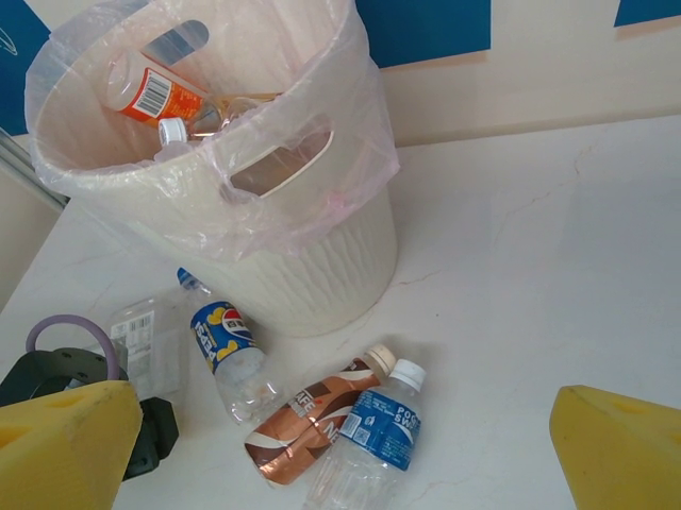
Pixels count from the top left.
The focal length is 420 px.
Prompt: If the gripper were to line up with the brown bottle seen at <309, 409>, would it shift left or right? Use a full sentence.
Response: With the gripper as reference, the brown bottle seen at <309, 409> sits to the left.

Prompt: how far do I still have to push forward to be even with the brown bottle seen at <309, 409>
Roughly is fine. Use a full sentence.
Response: Moving straight along its axis, the tool tip reaches the level of the brown bottle seen at <309, 409> after 21 centimeters.

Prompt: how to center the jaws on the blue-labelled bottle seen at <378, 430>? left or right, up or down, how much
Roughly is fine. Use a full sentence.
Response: The end effector points straight at the blue-labelled bottle seen at <378, 430> after shifting 3 centimeters right and 22 centimeters down.

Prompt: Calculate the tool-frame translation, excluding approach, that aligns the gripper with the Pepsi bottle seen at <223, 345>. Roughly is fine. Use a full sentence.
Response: It's 13 centimeters left and 21 centimeters down in the gripper's frame.

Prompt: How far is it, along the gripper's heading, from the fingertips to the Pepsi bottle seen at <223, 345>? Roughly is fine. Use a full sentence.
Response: In the pointing direction, the distance still to close between the jaws and the Pepsi bottle seen at <223, 345> is 28 centimeters.

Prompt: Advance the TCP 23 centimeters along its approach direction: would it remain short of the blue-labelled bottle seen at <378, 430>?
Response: no

